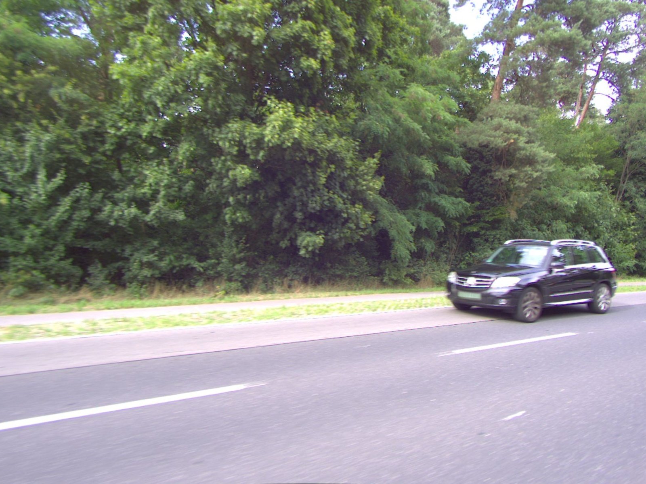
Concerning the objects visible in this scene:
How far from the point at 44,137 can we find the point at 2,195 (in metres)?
1.83

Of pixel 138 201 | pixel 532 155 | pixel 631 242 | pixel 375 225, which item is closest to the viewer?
pixel 138 201

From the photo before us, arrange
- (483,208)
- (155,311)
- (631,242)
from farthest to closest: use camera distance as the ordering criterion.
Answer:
(631,242) > (483,208) > (155,311)

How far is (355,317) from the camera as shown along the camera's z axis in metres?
7.92

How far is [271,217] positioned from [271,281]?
2.60 metres

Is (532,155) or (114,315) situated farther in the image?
(532,155)

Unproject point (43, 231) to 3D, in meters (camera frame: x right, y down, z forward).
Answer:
(-7.96, -0.29, 11.05)

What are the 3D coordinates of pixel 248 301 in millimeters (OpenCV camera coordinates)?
(-2016, 1564, 10736)

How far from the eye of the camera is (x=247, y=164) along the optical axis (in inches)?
458

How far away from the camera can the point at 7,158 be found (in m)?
10.7

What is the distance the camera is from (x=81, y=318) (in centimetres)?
760

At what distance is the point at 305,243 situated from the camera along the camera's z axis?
1271 centimetres

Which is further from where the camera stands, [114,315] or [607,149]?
[607,149]

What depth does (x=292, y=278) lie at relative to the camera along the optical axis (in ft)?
49.0

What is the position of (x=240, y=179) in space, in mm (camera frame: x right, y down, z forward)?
(-2345, -1712, 11263)

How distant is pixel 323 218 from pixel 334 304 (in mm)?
4409

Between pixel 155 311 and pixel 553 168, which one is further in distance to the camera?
pixel 553 168

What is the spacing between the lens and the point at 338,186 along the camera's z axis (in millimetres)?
13938

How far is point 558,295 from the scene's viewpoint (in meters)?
8.76

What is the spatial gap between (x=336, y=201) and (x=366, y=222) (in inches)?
94.0

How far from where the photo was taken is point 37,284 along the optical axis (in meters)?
10.9

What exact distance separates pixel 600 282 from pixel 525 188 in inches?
431

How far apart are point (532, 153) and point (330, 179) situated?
1027cm
